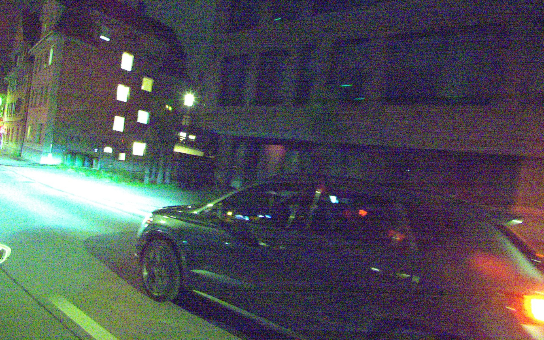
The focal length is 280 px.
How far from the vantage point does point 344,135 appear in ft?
33.6

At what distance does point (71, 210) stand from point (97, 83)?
2158 cm

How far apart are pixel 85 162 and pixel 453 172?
24.5 meters

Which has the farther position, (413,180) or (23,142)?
(23,142)

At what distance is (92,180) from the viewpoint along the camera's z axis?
14.3m

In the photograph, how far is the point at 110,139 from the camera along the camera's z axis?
25488 mm

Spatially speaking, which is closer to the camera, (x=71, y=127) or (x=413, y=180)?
(x=413, y=180)

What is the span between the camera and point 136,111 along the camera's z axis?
2694 centimetres

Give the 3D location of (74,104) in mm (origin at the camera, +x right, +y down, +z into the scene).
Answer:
(-16509, -5845, 23179)

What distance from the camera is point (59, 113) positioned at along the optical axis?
22.5 m

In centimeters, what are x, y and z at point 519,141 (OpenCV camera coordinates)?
(821, -117, 931)

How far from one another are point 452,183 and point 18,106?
42281 millimetres

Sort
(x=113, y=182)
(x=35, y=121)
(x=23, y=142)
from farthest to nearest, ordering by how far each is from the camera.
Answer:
1. (x=23, y=142)
2. (x=35, y=121)
3. (x=113, y=182)

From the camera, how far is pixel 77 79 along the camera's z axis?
2314cm

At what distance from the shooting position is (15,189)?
30.1 ft

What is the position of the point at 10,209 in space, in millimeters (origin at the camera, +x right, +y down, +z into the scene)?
(-6069, 704, 6465)

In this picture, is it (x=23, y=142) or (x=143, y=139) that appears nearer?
(x=143, y=139)

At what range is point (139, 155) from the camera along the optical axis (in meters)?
28.0

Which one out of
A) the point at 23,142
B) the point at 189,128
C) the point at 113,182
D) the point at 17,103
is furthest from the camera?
the point at 189,128

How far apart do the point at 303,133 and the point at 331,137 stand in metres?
3.28

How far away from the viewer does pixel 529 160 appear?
415 inches

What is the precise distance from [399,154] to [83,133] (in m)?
24.8

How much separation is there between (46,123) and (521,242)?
2848 cm
